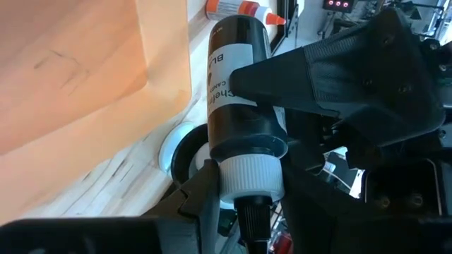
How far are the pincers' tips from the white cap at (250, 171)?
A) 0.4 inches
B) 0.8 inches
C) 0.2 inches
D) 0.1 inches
B
